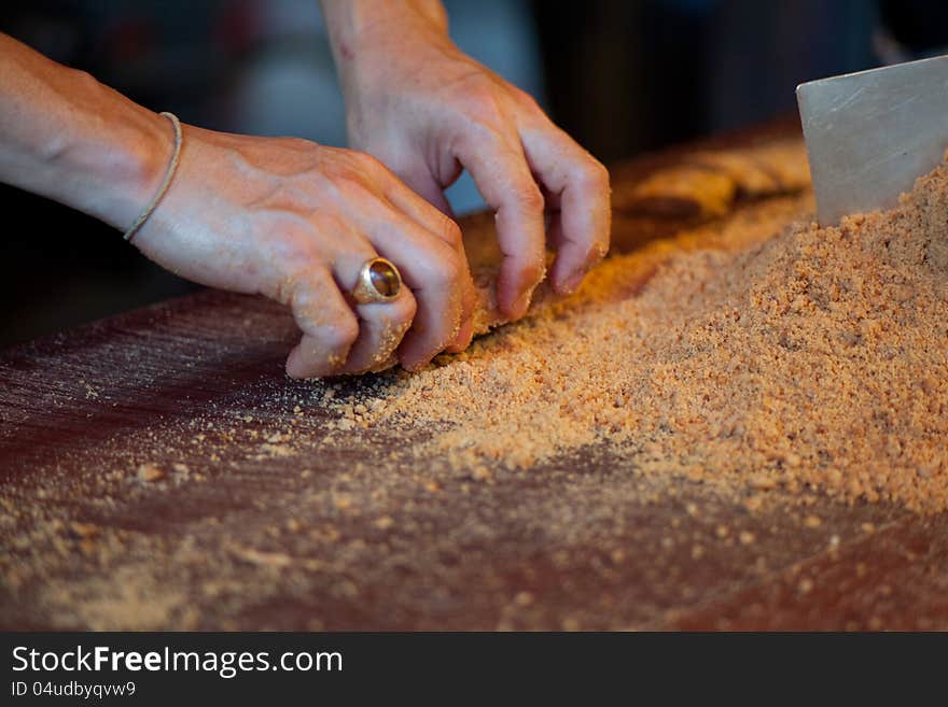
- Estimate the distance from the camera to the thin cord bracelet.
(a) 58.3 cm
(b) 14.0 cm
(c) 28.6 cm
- (a)
